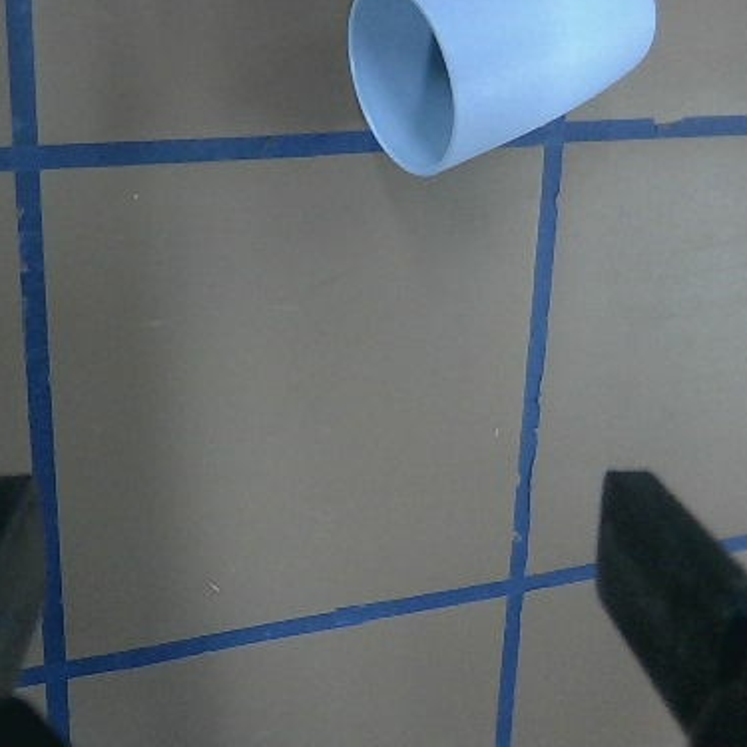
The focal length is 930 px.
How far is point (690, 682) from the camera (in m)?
0.112
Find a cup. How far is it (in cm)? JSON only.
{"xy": [477, 50], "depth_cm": 33.3}
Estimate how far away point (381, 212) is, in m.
0.420
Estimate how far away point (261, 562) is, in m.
0.447
